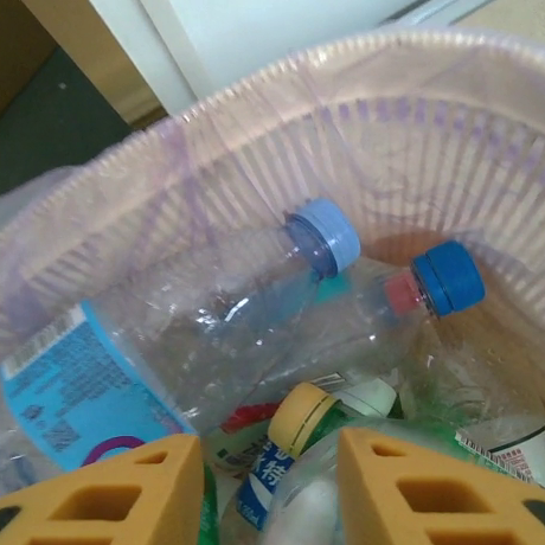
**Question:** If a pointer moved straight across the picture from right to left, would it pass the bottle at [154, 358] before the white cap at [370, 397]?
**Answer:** no

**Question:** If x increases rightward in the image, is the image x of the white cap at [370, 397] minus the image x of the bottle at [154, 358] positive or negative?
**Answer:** positive

